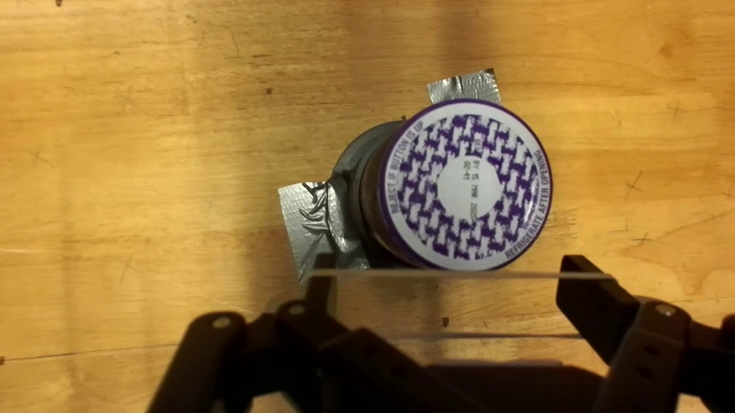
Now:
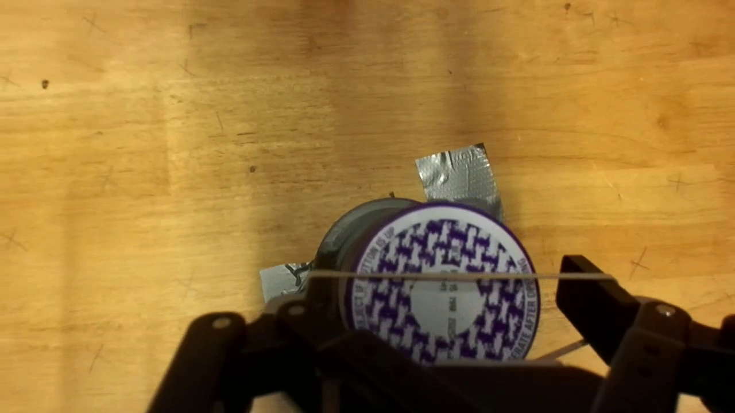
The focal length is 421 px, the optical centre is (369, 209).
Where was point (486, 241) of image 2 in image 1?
[505, 134]
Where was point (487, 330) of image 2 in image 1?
[504, 214]
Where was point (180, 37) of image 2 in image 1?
out of view
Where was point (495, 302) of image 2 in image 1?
[512, 189]
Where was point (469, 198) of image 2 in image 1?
hidden
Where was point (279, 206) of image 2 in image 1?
[295, 128]
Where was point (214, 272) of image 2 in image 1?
[235, 190]
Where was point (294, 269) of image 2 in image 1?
[310, 188]
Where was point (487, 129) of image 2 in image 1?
[496, 55]
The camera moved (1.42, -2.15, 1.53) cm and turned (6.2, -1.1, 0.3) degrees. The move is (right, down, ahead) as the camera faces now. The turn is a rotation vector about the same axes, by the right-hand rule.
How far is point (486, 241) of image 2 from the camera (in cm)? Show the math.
In image 1: (505, 134)
Lens distortion: small
With the camera's turn undone = (505, 134) rotated by (-6.2, 1.1, -0.3) degrees = (512, 179)
Shift in y = 179 - 241 = -62 px
Pixels from centre = 179 - 209 = -30 px
Depth = (focal length × move down - pixels from centre × move ahead) / shift = (421 × (-2.15) - (-30) × 1.53) / (-62) = (-905.15 - (-45.9)) / (-62) = -859.25 / (-62) = 13.9 cm
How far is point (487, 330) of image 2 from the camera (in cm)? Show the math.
In image 1: (504, 214)
Lens distortion: small
With the camera's turn undone = (504, 214) rotated by (-6.2, 1.1, -0.3) degrees = (514, 259)
Shift in y = 259 - 330 = -71 px
Pixels from centre = 259 - 209 = 50 px
Depth = (focal length × move down - pixels from centre × move ahead) / shift = (421 × (-2.15) - 50 × 1.53) / (-71) = (-905.15 - 76.5) / (-71) = -981.65 / (-71) = 13.8 cm
